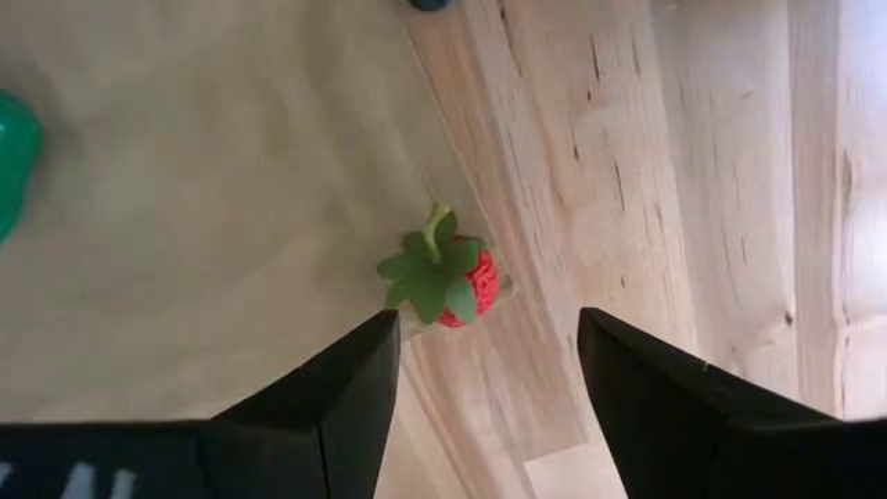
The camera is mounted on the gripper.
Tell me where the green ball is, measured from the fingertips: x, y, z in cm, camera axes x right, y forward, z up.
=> (-13.2, 1.7, 5.4)
